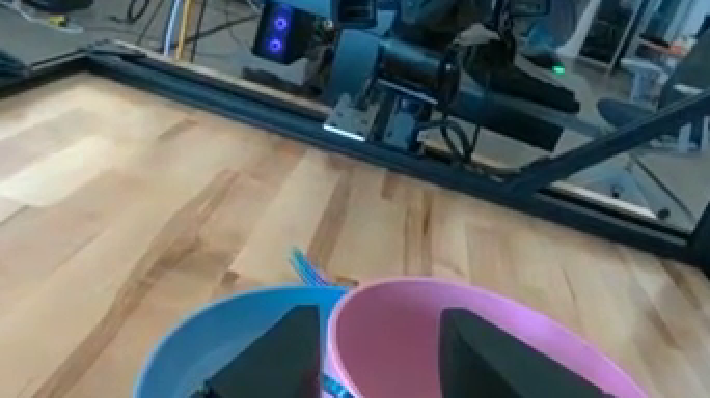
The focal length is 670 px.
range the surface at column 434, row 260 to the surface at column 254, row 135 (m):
0.277
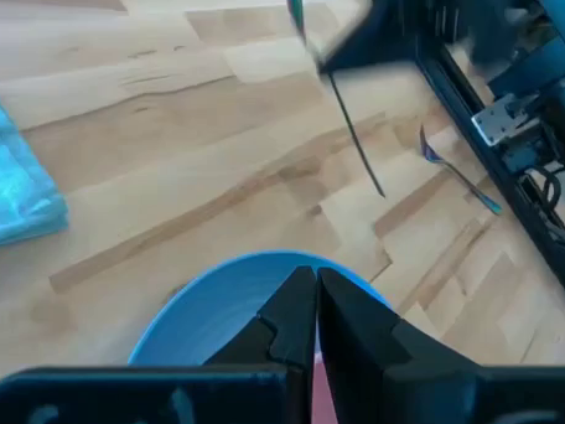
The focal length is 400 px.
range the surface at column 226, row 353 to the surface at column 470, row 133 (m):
0.683
